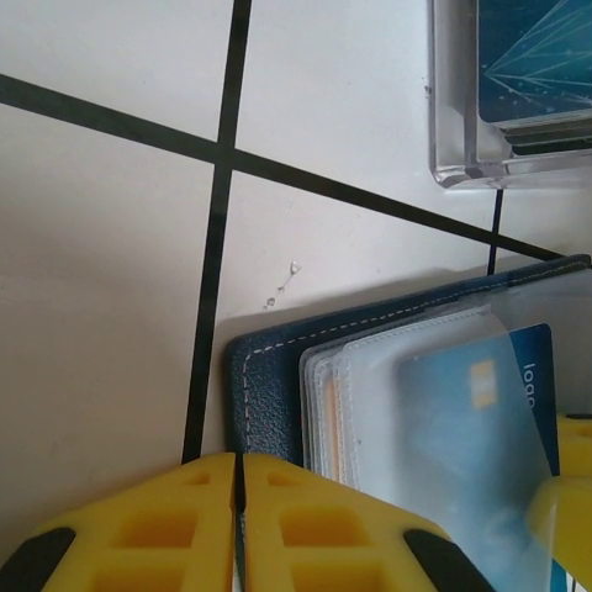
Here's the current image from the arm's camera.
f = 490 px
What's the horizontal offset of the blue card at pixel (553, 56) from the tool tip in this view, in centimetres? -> right by 7.2 centimeters
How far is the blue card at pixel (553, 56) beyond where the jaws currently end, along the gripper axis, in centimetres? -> 5.6 centimeters
